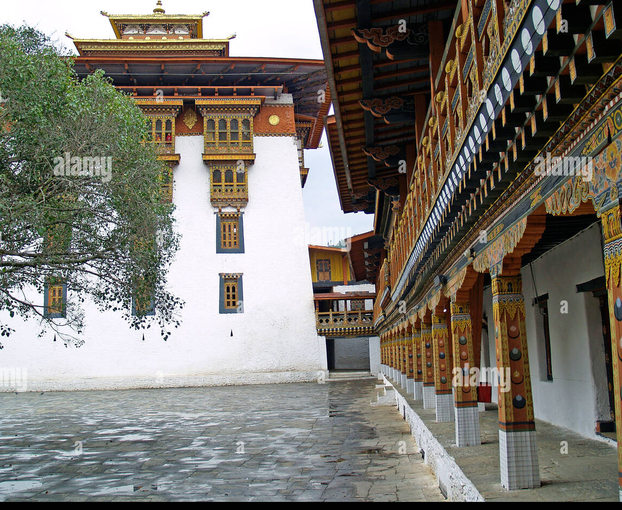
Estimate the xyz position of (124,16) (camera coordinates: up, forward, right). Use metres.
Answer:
(13.34, 32.74, -10.41)

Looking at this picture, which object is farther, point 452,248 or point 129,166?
point 129,166

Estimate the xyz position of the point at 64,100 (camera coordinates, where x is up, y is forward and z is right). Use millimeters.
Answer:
(2695, 10233, -4313)

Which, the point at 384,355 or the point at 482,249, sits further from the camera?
the point at 384,355

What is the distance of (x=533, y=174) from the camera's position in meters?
3.96

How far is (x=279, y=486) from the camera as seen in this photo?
702 cm

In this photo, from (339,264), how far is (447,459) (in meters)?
28.2

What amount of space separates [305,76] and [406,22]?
23.5 metres

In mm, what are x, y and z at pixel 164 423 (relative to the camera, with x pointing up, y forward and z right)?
(-4097, 14087, -3559)

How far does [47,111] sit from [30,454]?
5.97 meters

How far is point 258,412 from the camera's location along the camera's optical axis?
15.6 metres

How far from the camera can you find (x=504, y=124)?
3.54 m

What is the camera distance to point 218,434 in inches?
465

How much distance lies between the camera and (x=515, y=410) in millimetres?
4763

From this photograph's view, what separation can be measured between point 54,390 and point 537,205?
27583 mm

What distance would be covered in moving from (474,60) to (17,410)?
18647 mm

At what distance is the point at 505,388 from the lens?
476 centimetres

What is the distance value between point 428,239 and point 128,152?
6984mm

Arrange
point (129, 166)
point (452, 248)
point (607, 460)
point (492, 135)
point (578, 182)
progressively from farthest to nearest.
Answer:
point (129, 166), point (452, 248), point (607, 460), point (492, 135), point (578, 182)

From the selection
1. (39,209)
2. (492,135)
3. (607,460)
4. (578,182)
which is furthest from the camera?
(39,209)

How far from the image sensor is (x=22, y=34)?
33.6 ft

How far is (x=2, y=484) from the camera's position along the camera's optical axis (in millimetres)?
7739

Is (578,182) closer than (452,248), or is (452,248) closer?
(578,182)
